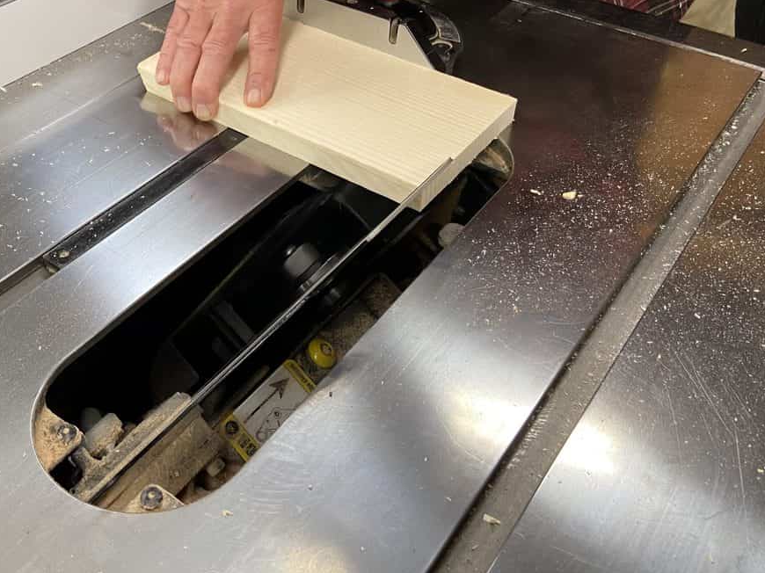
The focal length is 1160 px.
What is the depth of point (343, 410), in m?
0.64
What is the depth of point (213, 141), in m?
0.82
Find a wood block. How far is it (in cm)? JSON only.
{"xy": [361, 114], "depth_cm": 79.5}
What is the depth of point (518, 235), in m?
0.73
